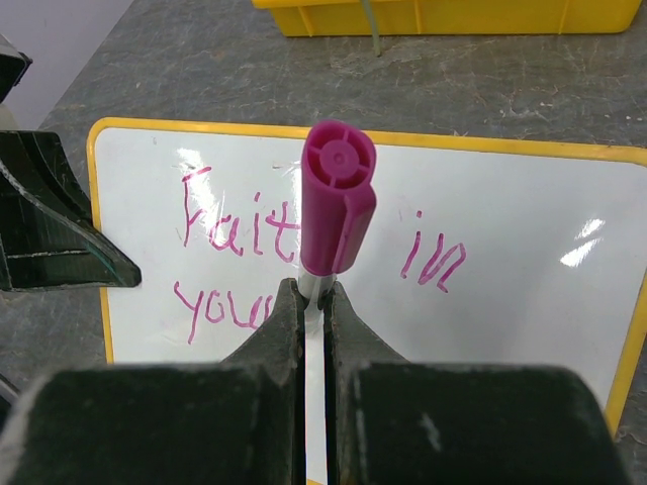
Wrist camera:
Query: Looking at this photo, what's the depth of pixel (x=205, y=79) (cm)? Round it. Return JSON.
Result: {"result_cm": 49}
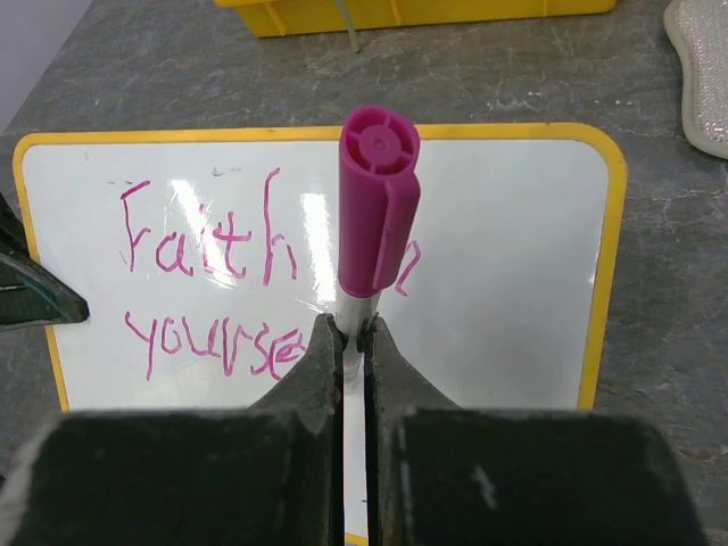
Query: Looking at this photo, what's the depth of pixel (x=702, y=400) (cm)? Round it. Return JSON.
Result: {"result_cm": 23}
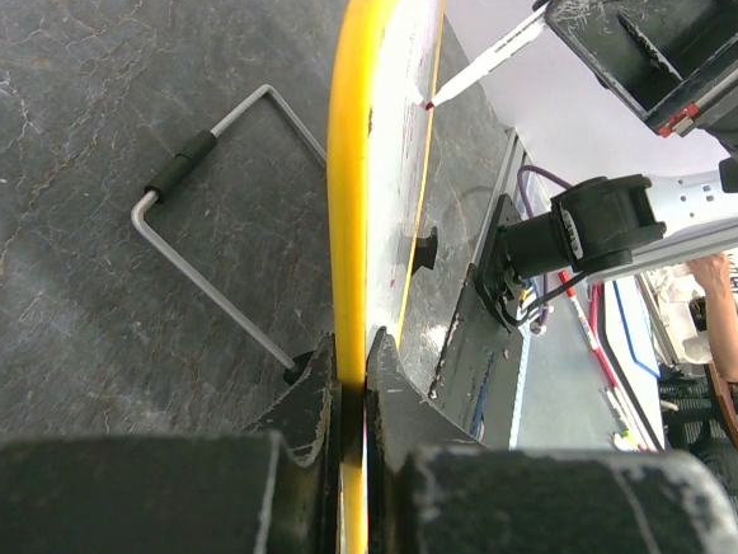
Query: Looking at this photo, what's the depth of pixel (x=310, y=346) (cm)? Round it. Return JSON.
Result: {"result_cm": 28}
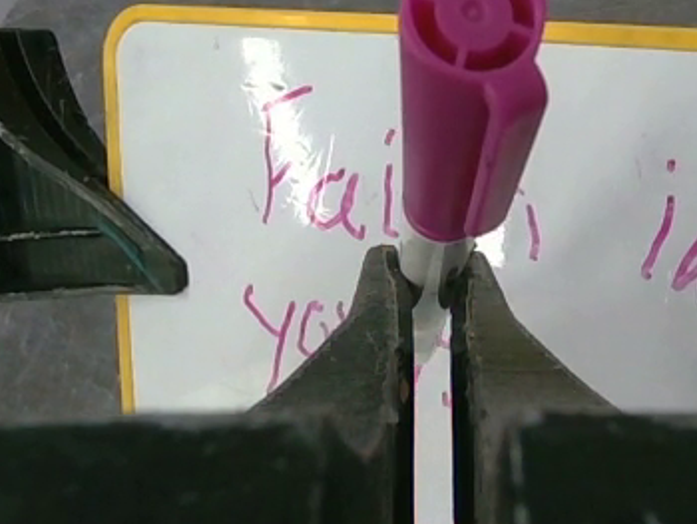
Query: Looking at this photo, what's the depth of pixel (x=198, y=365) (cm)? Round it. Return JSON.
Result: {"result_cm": 31}
